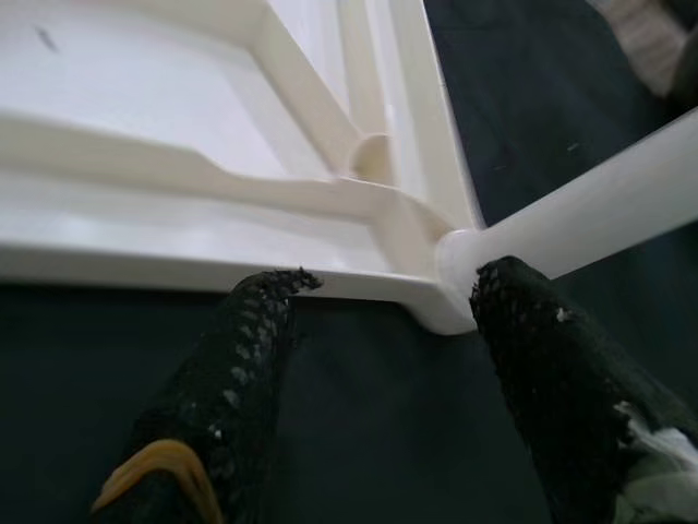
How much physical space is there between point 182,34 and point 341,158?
0.092 metres

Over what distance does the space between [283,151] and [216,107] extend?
0.034 metres

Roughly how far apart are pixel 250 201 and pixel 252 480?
123mm

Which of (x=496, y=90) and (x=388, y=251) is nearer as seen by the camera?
(x=388, y=251)

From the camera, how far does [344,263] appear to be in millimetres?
185

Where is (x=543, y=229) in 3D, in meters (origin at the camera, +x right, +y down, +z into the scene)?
(0.073, -0.012, 0.168)

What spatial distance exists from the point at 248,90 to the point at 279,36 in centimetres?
3.0

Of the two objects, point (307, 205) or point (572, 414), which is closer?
point (572, 414)

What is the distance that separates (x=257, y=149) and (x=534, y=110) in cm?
28.2

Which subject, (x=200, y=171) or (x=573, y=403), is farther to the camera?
(x=200, y=171)

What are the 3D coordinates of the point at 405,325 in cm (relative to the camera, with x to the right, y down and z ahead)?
(2.2, 2.8, 18.6)

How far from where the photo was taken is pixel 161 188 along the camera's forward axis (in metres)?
0.153

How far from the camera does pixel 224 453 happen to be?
5.7cm

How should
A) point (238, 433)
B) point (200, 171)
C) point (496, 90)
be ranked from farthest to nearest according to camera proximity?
point (496, 90) > point (200, 171) > point (238, 433)

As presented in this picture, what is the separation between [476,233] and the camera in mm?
200

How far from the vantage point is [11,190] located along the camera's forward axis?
0.128 metres

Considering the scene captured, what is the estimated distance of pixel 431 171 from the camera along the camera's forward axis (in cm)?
22.4

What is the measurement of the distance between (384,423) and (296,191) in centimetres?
9.5

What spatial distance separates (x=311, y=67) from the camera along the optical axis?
0.673 ft

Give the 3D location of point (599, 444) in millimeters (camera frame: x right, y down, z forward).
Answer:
(33, 25, 60)

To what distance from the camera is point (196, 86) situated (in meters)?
0.191

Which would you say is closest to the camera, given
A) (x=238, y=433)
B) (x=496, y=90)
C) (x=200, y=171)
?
(x=238, y=433)

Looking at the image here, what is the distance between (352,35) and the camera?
25.5 centimetres
